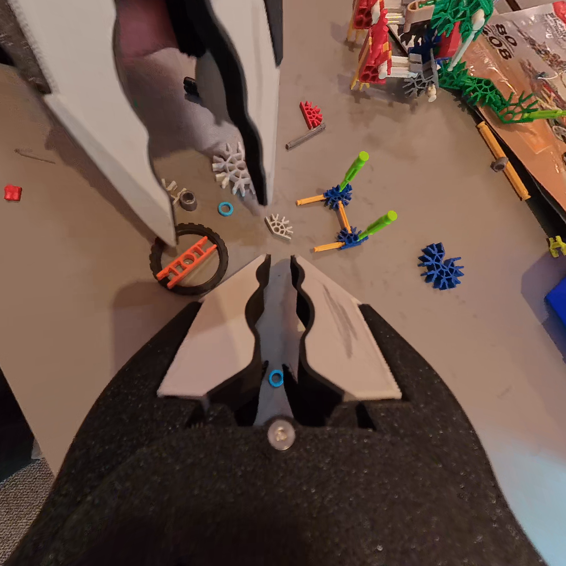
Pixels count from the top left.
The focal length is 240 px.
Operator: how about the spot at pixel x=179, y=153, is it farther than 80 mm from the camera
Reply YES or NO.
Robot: YES
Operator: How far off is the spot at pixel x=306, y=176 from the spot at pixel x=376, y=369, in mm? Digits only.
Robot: 154
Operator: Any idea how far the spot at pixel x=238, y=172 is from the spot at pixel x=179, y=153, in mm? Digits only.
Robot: 41
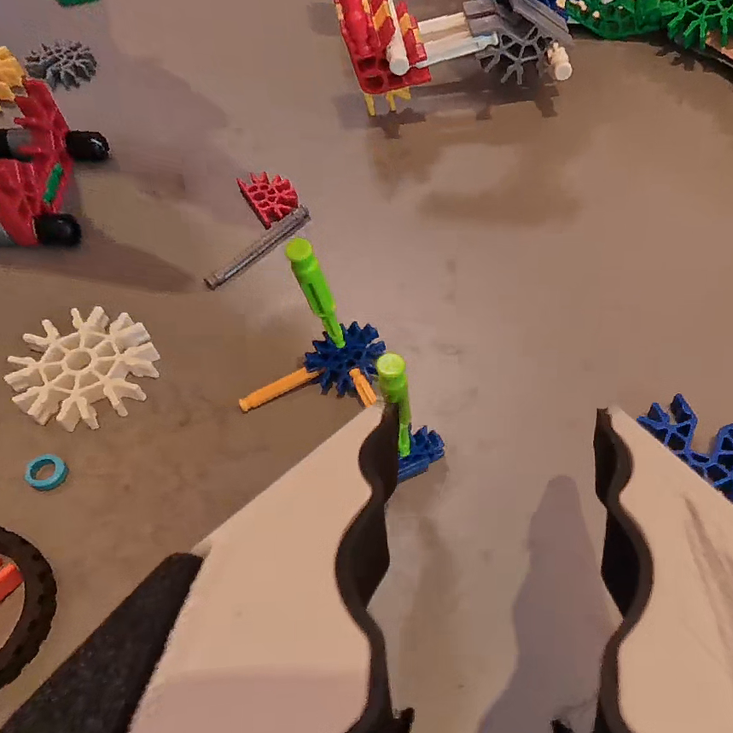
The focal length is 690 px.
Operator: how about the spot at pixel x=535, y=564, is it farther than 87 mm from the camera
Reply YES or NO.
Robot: YES
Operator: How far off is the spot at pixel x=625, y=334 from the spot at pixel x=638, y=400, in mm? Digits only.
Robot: 24
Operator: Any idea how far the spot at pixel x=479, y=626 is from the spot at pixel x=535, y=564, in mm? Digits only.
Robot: 21
